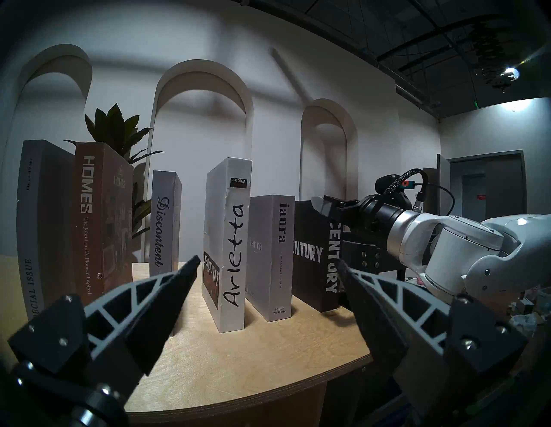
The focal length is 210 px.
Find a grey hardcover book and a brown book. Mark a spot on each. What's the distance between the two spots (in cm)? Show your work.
Grey hardcover book: pixel (270, 212), depth ≈ 35.9 cm
Brown book: pixel (102, 184), depth ≈ 24.6 cm
Gap in the image plane ≈ 22.2 cm
Depth gap = 35.9 - 24.6 = 11.3 cm
Straight-line distance = √(gap in the image plane² + depth gap²) = √(22.2² + 11.3²) = 24.9 cm
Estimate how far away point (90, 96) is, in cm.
121.7
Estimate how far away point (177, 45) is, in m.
1.477
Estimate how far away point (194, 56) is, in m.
1.540
